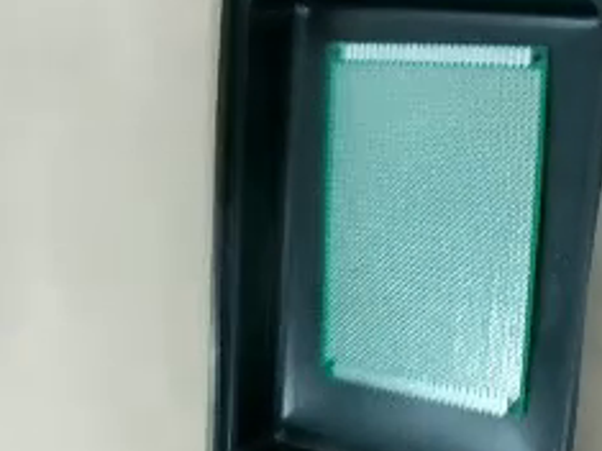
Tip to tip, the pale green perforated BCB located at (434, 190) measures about 5 inches.
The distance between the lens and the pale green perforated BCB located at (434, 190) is 12 inches.
